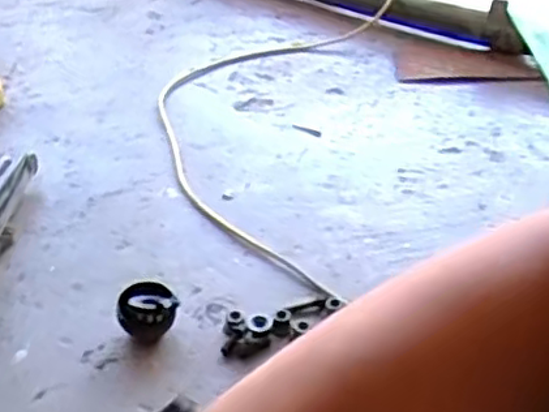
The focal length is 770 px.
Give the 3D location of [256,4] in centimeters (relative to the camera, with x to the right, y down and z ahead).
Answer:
(-4.0, -44.3, 168.5)

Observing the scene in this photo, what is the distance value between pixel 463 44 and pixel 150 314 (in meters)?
0.93

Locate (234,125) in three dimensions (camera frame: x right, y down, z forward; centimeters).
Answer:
(-6.8, -13.5, 129.3)

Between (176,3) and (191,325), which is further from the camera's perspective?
(176,3)

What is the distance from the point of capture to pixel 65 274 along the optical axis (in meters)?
1.00

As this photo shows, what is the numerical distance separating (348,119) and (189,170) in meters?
0.31

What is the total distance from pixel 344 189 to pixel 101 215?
361 mm

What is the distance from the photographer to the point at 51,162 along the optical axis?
1.20 metres

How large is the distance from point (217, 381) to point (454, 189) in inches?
19.42

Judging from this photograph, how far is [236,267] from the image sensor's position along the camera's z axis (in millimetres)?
1002

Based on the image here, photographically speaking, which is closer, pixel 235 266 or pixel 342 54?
pixel 235 266

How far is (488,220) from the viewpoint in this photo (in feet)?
3.56

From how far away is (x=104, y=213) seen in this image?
1101mm

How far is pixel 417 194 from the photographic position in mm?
1140

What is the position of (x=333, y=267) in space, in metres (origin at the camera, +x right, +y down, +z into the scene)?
(0.077, 0.082, 1.019)

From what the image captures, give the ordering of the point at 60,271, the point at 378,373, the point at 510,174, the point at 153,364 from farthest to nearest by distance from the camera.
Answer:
1. the point at 510,174
2. the point at 60,271
3. the point at 153,364
4. the point at 378,373

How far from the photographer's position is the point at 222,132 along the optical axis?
126.5 centimetres

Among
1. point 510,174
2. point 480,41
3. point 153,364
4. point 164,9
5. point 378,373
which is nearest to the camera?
point 378,373

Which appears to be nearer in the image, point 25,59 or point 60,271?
point 60,271

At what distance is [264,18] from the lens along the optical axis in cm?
162.2

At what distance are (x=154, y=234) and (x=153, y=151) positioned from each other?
20.0 centimetres

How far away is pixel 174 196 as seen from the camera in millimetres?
1122

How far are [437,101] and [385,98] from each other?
91 mm
